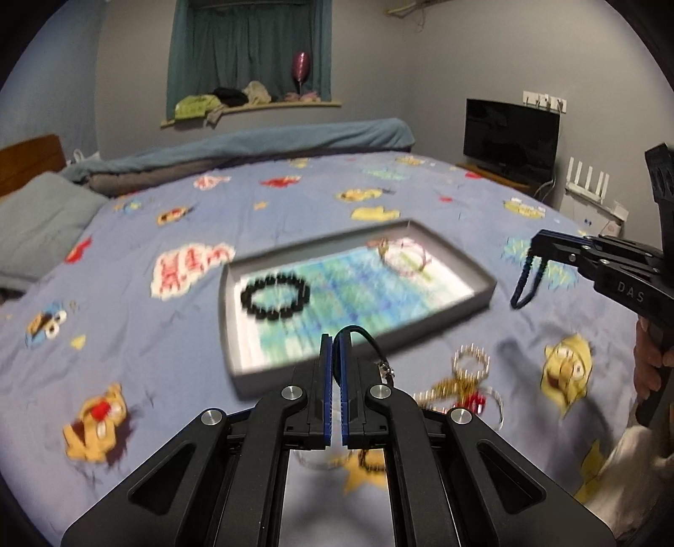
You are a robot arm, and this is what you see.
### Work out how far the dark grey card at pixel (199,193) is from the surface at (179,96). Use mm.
I don't see a dark grey card.

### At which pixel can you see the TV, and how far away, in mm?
(510,136), 1150 mm

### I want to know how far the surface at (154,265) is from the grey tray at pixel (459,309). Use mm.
467 mm

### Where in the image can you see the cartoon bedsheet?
(148,345)

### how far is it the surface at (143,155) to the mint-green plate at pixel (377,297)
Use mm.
I'd need a view that shows the mint-green plate, and this one doesn't.

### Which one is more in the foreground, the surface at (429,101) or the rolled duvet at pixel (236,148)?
the rolled duvet at pixel (236,148)

